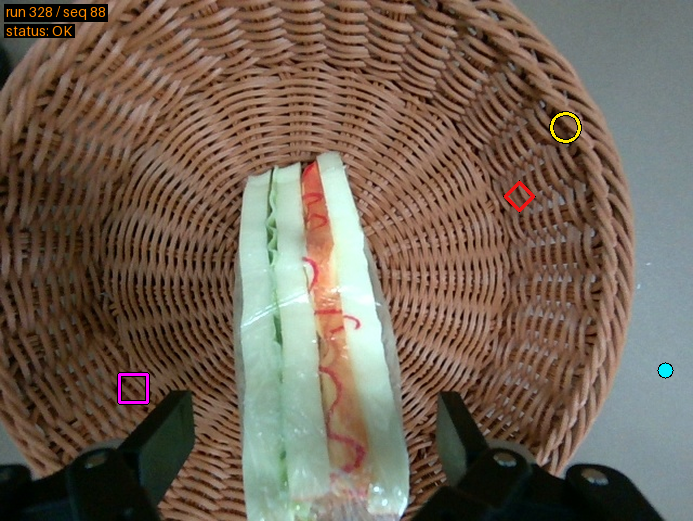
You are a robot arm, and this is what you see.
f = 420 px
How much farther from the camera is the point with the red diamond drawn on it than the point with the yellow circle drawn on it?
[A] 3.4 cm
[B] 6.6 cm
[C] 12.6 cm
A
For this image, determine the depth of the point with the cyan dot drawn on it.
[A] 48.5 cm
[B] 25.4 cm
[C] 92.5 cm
B
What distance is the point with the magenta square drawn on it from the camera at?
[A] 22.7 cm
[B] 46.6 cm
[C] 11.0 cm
A
